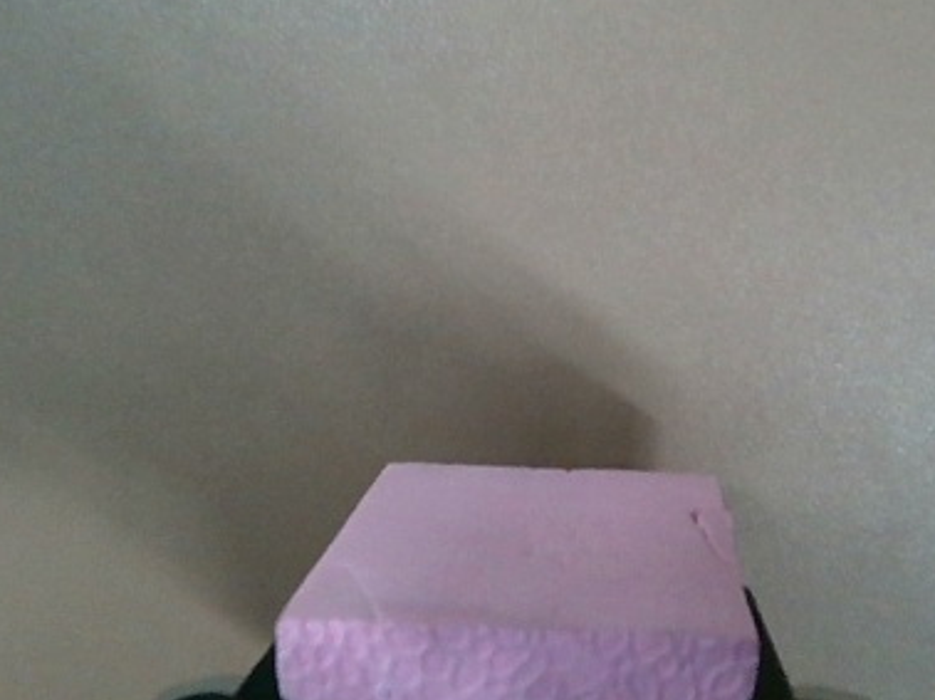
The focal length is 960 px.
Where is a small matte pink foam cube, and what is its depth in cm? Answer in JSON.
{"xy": [518, 646], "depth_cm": 11.4}
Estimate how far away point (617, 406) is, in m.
0.193
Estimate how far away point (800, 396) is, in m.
0.194
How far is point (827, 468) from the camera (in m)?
0.196
